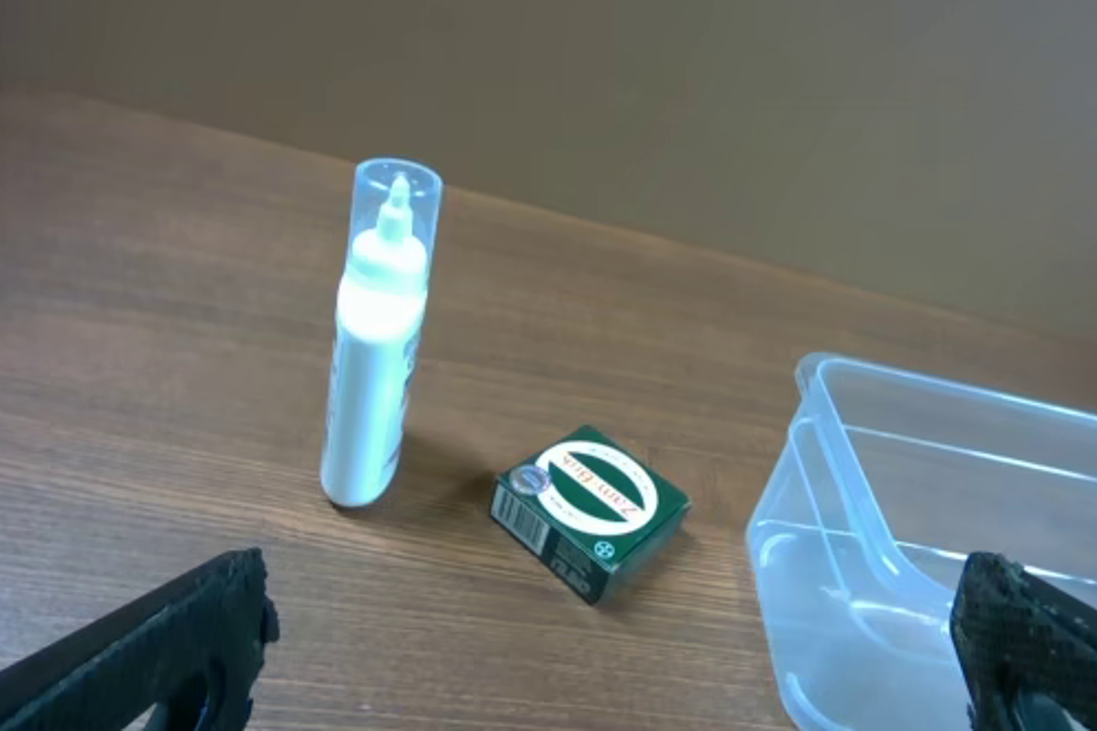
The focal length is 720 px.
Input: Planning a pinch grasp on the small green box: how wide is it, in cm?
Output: 7 cm.
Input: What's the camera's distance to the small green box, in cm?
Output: 30 cm.
